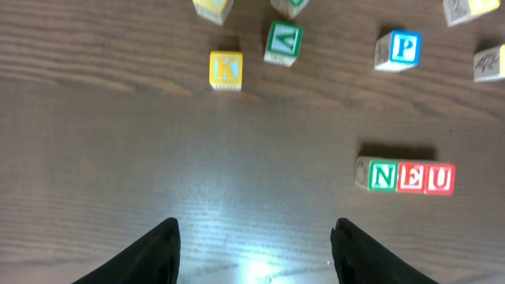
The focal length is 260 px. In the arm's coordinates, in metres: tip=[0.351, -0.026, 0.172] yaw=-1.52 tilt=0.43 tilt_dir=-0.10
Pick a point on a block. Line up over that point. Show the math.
Block: at (286, 32)
Spot straight below the gripper: (241, 168)
Error right in the picture ≈ 0.040 m
Error up in the picture ≈ 0.132 m
Picture right, in the arm's axes = (cos(yaw), sin(yaw)) = (cos(-1.52), sin(-1.52)) = (0.051, -0.999)
Picture up, in the arm's axes = (-sin(yaw), cos(yaw)) = (0.999, 0.051)
Move = error right × picture right + error up × picture up = 0.040 × (0.051, -0.999) + 0.132 × (0.999, 0.051) = (0.134, -0.033) m
Goal = tip + move = (0.351, -0.026) + (0.134, -0.033) = (0.485, -0.059) m
Distance to move = √(0.134² + (-0.033)²) = 0.138 m
Lined up before the move (within 0.02 m)? 0.138 ≥ 0.02, so no
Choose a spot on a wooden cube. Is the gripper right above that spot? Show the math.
Wooden cube: at (398, 46)
Spot straight below the gripper: (241, 168)
Error right in the picture ≈ 0.149 m
Error up in the picture ≈ 0.124 m
Picture right, in the arm's axes = (cos(yaw), sin(yaw)) = (cos(-1.52), sin(-1.52)) = (0.051, -0.999)
Picture up, in the arm's axes = (-sin(yaw), cos(yaw)) = (0.999, 0.051)
Move = error right × picture right + error up × picture up = 0.149 × (0.051, -0.999) + 0.124 × (0.999, 0.051) = (0.131, -0.143) m
Goal = tip + move = (0.351, -0.026) + (0.131, -0.143) = (0.482, -0.169) m
Distance to move = √(0.131² + (-0.143)²) = 0.194 m
Lined up (within 0.02 m)? 0.194 ≥ 0.02, so no
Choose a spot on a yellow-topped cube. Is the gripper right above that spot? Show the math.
Yellow-topped cube: at (209, 13)
Spot straight below the gripper: (241, 168)
Error right in the picture ≈ -0.033 m
Error up in the picture ≈ 0.153 m
Picture right, in the arm's axes = (cos(yaw), sin(yaw)) = (cos(-1.52), sin(-1.52)) = (0.051, -0.999)
Picture up, in the arm's axes = (-sin(yaw), cos(yaw)) = (0.999, 0.051)
Move = error right × picture right + error up × picture up = -0.033 × (0.051, -0.999) + 0.153 × (0.999, 0.051) = (0.151, 0.041) m
Goal = tip + move = (0.351, -0.026) + (0.151, 0.041) = (0.502, 0.015) m
Distance to move = √(0.151² + 0.041²) = 0.156 m
Lined up (within 0.02 m)? 0.156 ≥ 0.02, so no
